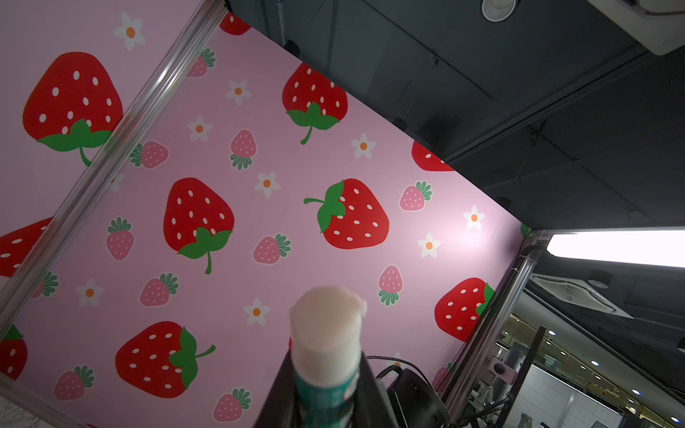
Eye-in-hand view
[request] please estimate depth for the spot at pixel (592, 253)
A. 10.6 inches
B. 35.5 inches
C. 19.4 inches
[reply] C. 19.4 inches
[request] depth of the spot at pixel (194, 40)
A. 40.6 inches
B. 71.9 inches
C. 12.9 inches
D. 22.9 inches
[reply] D. 22.9 inches
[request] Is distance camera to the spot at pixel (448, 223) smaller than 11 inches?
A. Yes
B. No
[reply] B. No
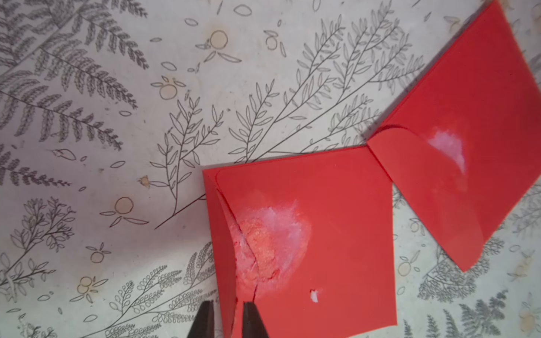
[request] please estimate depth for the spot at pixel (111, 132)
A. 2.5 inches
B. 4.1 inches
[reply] B. 4.1 inches
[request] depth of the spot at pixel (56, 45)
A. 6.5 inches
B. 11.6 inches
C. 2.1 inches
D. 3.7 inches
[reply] D. 3.7 inches
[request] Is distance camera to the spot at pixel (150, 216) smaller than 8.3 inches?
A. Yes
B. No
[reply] A. Yes
